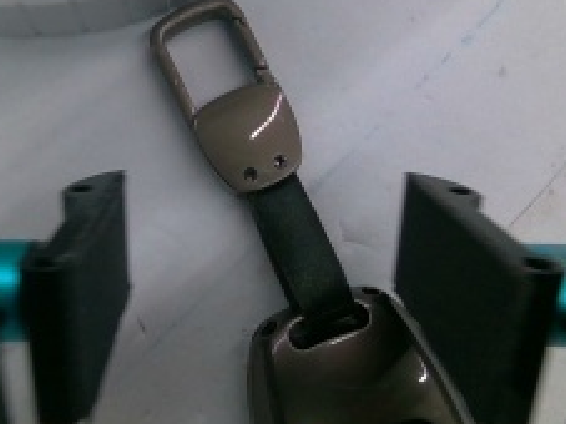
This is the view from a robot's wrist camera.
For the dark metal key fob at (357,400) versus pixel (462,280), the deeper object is the dark metal key fob at (357,400).
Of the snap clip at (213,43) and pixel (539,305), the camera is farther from the snap clip at (213,43).
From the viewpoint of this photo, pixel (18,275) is 6.8 centimeters away.
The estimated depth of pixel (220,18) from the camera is 11.9 centimeters.
